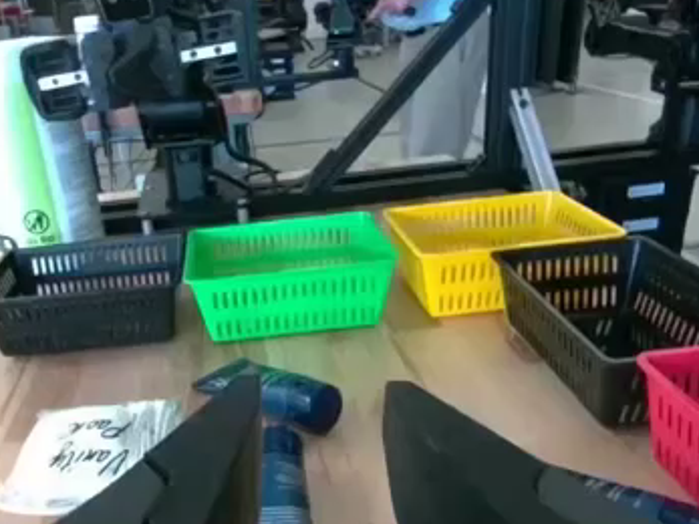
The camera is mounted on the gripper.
depth reading for the surface at 643,468: 343 mm
the surface at 587,242 depth estimate: 491 mm
3D dist the surface at 637,220 to the surface at 514,377: 522 mm
distance camera to the surface at 121,381: 434 mm
front-most of the surface at 637,220, the surface at 188,47: the surface at 188,47
farther one between the surface at 695,387 and the surface at 514,377: the surface at 514,377
the surface at 587,242 to the surface at 121,381 straight line: 343 mm
